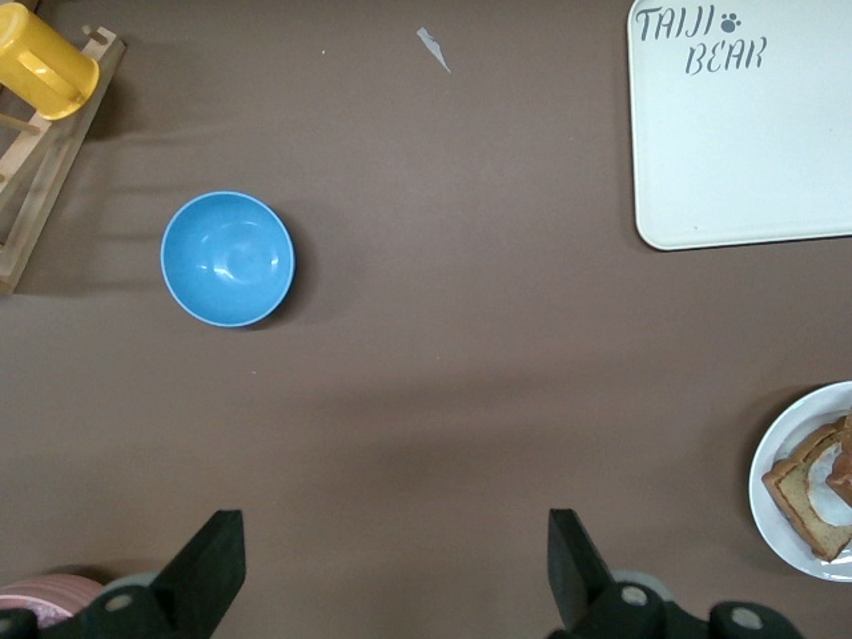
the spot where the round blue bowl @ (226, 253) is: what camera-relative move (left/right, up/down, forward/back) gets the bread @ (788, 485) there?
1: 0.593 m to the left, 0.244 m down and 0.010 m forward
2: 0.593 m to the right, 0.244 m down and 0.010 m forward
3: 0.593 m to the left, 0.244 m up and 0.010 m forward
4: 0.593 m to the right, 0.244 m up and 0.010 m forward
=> 3
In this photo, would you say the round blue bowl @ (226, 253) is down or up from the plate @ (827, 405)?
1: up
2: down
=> 1
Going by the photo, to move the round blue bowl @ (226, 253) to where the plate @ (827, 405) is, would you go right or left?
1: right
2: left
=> 1
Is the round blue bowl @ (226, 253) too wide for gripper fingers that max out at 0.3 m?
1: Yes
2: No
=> 2
